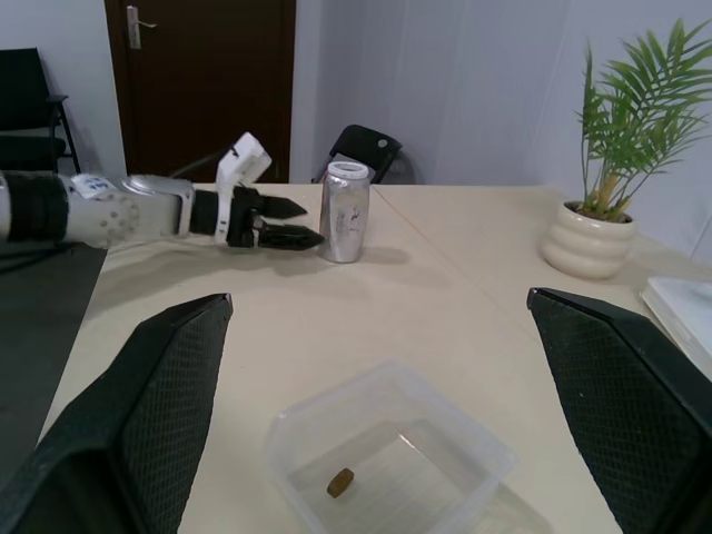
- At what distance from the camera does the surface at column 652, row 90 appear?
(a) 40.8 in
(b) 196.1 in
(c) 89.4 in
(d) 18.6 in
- (d)
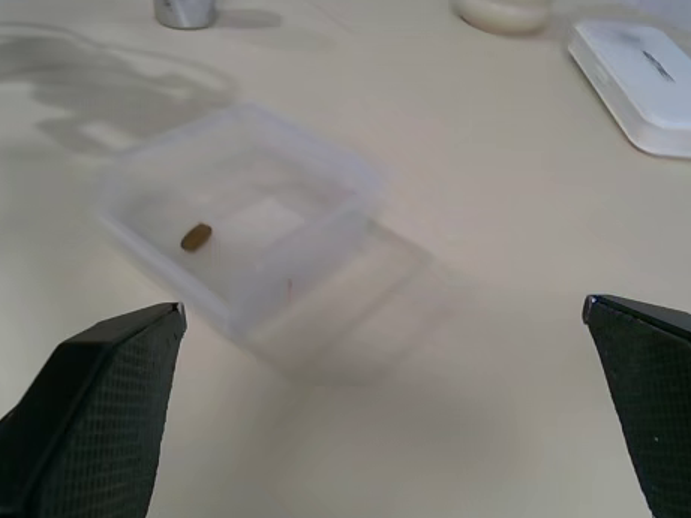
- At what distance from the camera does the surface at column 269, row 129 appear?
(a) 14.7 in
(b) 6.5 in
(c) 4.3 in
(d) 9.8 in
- (a)
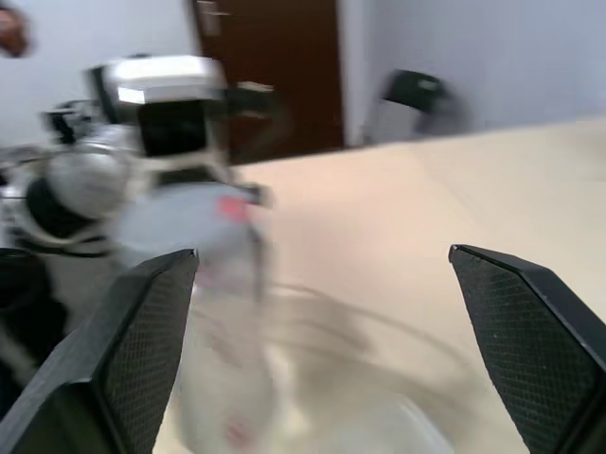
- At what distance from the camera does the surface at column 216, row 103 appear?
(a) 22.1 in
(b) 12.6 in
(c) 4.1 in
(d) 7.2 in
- (d)
